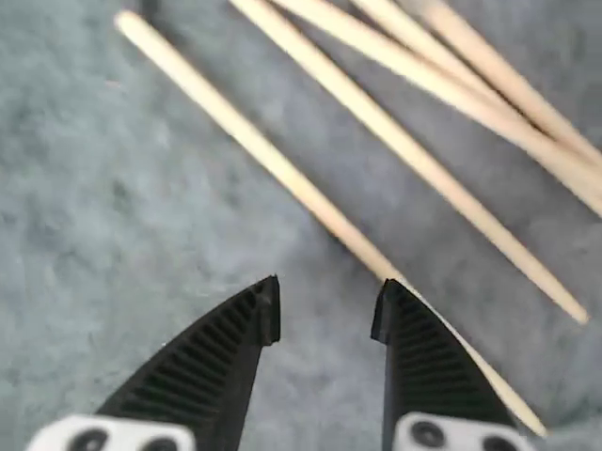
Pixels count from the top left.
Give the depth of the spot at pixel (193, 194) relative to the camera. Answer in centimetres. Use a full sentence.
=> Relative to the camera, the spot at pixel (193, 194) sits at a depth of 13.0cm.
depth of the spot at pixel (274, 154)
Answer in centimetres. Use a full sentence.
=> The spot at pixel (274, 154) sits 12.4cm from the camera.
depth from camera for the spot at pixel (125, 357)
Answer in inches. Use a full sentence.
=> Looking through the camera, the spot at pixel (125, 357) is about 5.8in away.
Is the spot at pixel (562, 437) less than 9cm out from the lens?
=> No.
